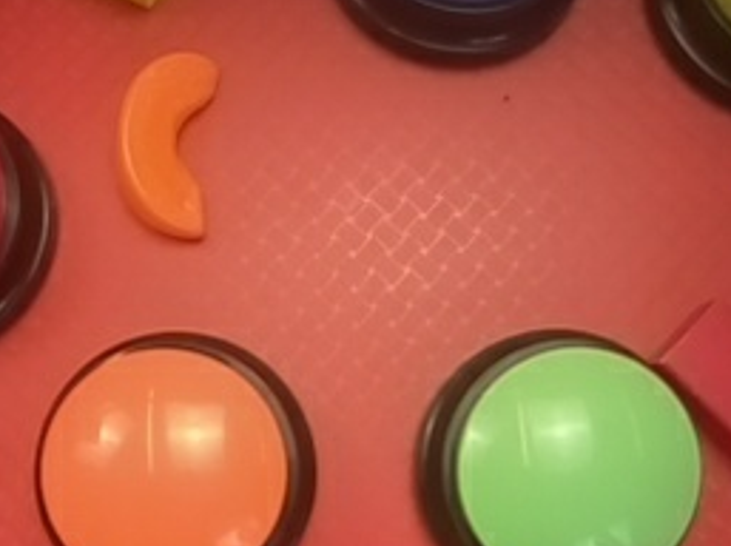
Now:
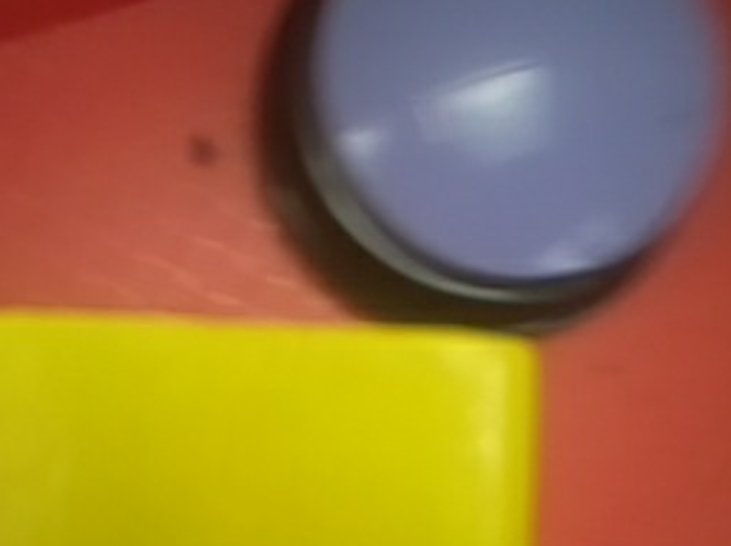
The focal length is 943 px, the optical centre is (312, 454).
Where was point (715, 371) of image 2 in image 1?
[582, 135]
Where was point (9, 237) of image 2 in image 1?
out of view
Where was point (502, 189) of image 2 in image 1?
out of view
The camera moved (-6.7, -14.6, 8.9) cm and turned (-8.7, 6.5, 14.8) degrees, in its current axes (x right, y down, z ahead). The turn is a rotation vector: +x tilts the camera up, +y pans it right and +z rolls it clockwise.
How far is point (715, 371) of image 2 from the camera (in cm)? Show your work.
Same point in image 1: (582, 135)
Lens distortion: small
With the camera's turn undone = (582, 135) rotated by (8.7, -6.5, -14.8) degrees = (372, -73)
Disparity in y = -73 - 371 = -444 px
Pixels from centre = -73 - 454 = -527 px
Depth = (focal length * move down - pixels from centre * move ahead) / disparity = (943 * (-14.6) - (-527) * 8.9) / (-444) = (-13767.8 - (-4690.3)) / (-444) = -9077.5 / (-444) = 20.4 cm
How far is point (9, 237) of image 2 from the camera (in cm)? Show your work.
Same point in image 1: out of view, so can't triangulate
Depth: about 18.0 cm
